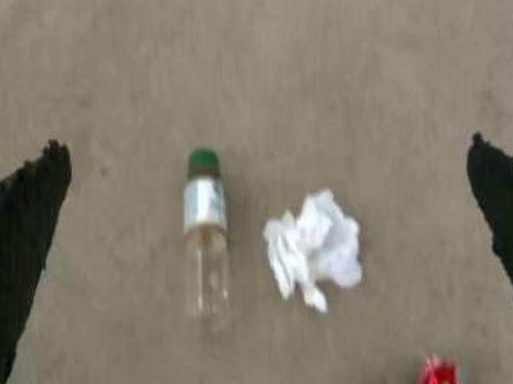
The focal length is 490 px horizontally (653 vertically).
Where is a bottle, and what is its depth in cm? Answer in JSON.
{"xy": [207, 243], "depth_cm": 56.2}
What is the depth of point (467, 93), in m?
0.709
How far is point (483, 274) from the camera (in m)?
0.585
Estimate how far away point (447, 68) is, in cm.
73.1
